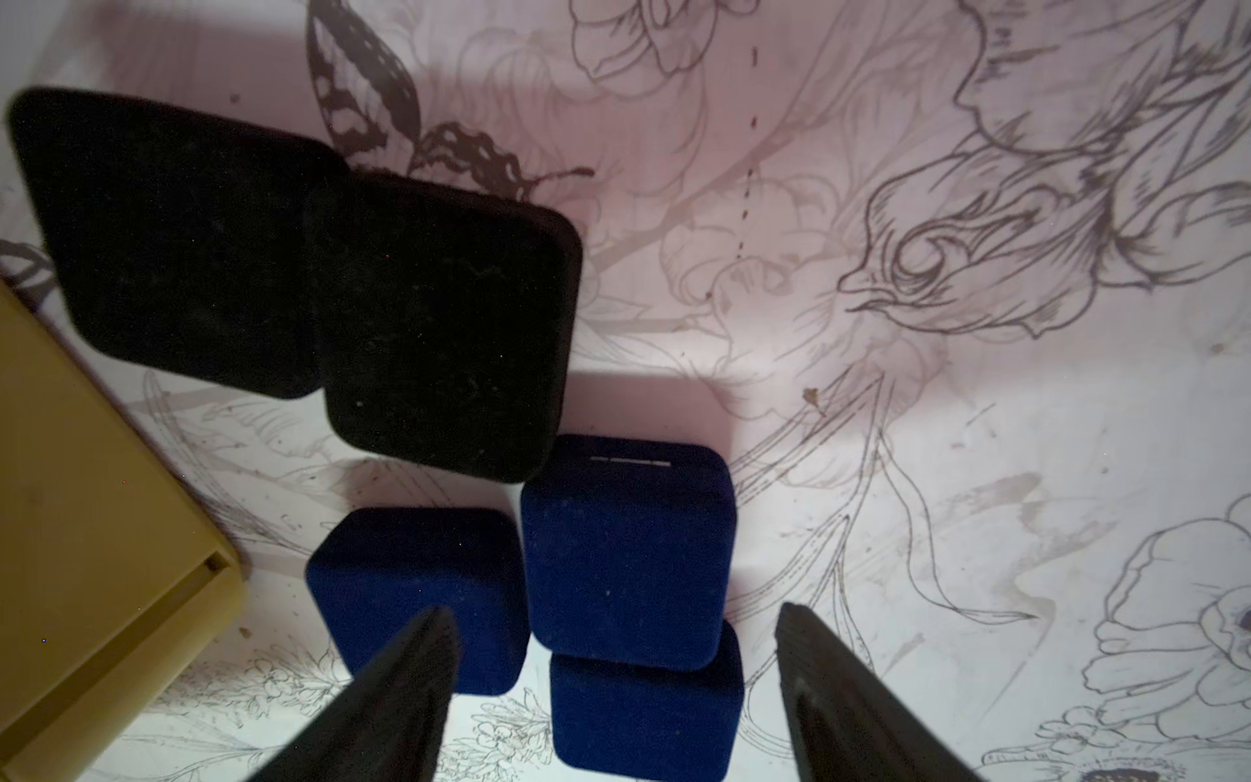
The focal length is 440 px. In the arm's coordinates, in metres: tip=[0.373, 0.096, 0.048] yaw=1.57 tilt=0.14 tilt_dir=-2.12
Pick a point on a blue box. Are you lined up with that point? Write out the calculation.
Blue box: pixel (627, 506)
Going straight down, the gripper lands at: (625, 572)
Offset right in the image ≈ 0.000 m
Offset up in the image ≈ 0.017 m
Image right, in the arm's axes = (cos(yaw), sin(yaw)) = (cos(1.57), sin(1.57)) = (0.001, 1.000)
Image up, in the arm's axes = (-sin(yaw), cos(yaw)) = (-1.000, 0.001)
Move = offset right × image right + offset up × image up = 0.000 × (0.001, 1.000) + 0.017 × (-1.000, 0.001) = (-0.017, 0.000) m
Goal = tip + move = (0.373, 0.096) + (-0.017, 0.000) = (0.356, 0.096) m
Length of the move = √((-0.017)² + 0.000²) = 0.017 m
Lined up (within 0.02 m)? 0.017 < 0.02, so yes
